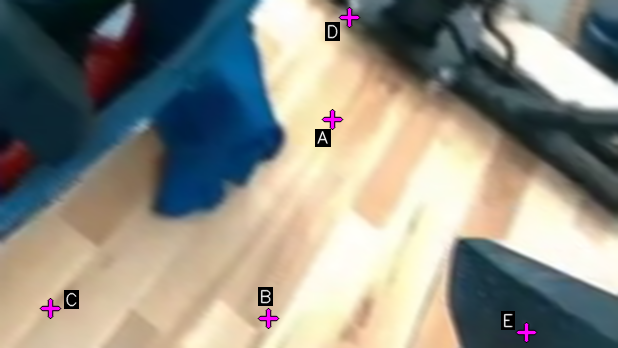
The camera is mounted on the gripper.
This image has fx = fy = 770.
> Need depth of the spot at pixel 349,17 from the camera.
78.7cm
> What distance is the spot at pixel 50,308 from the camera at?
48.6cm
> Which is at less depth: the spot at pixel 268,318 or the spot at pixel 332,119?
the spot at pixel 268,318
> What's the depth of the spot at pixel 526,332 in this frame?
9.7cm
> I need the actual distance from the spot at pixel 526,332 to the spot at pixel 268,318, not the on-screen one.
47.8cm
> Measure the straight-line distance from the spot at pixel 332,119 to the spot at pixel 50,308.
31.7cm
